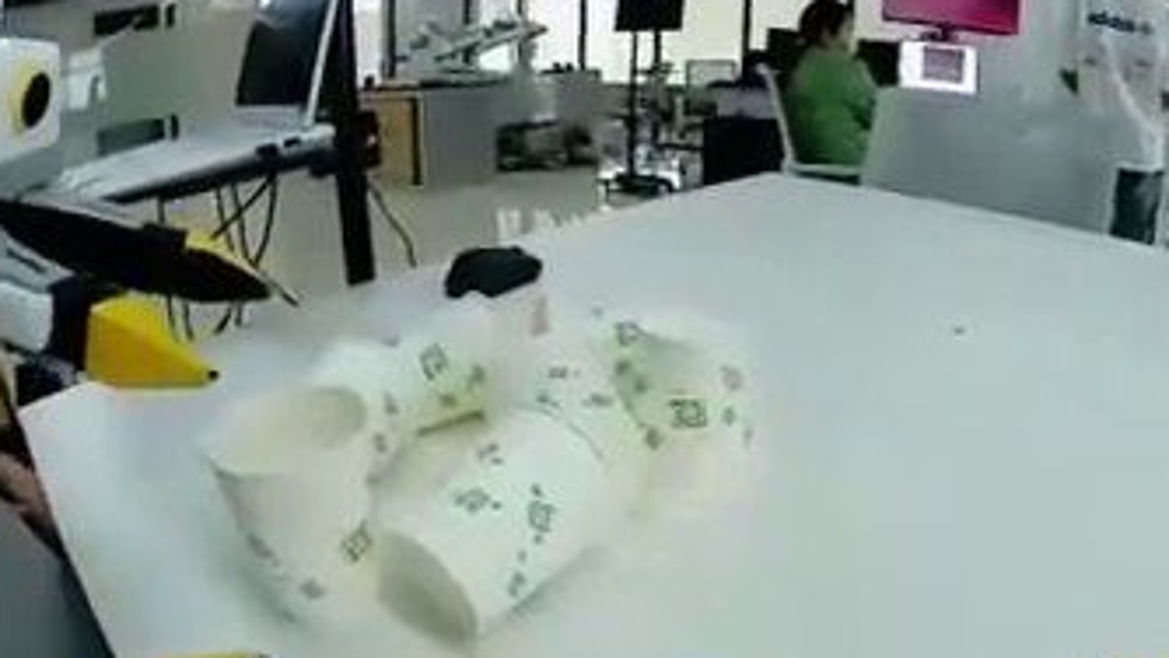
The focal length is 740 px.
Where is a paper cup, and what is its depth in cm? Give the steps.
Position in the image: (530, 495)
Edge pixels: (460, 471), (556, 578)
Span in the image = √((556 − 460)² + (578 − 471)²) = 144 px
Real span ≈ 5.6 cm
Depth = focal length × real span ÷ span in the image = 740 × 5.6 ÷ 144 = 28.8 cm
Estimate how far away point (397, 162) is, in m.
4.734
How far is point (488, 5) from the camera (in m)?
5.446
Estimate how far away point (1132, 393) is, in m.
0.488
